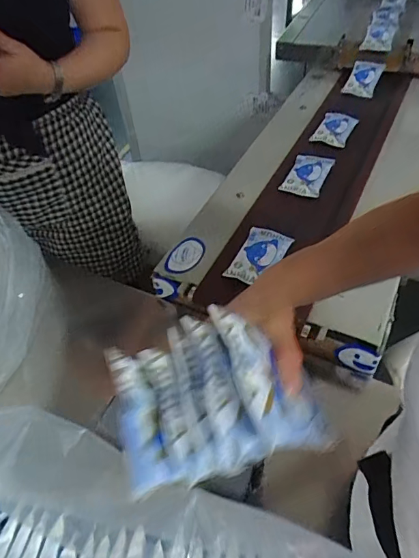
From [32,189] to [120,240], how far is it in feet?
0.761

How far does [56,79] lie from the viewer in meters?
0.756

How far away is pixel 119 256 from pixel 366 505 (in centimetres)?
80.5

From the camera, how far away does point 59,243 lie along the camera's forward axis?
0.975 m

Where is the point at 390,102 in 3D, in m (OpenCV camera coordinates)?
(0.512, -0.499, 1.215)

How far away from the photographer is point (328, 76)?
4.529 ft

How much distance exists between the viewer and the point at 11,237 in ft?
2.701

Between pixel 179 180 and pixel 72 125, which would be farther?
pixel 179 180

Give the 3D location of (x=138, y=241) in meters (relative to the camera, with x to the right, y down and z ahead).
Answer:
(-0.177, -0.093, 1.079)

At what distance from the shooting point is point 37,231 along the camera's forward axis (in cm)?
94.2

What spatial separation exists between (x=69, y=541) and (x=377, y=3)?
6.078 feet

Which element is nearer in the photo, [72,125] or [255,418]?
[255,418]

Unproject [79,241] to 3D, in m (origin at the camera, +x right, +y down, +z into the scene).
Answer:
(-0.298, -0.087, 0.986)

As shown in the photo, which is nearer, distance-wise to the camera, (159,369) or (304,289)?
(159,369)

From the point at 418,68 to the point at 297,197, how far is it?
72.2 cm

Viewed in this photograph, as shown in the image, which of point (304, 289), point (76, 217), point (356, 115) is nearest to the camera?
point (304, 289)

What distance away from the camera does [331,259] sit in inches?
15.52

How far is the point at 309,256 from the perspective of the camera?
15.27 inches

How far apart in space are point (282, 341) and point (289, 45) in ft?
4.713

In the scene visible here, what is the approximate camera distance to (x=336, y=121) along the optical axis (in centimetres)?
113.1

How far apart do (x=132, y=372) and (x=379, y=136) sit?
41.28 inches

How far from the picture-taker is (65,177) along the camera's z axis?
867 mm

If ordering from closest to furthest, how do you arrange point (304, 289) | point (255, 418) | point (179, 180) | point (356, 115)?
point (255, 418)
point (304, 289)
point (356, 115)
point (179, 180)
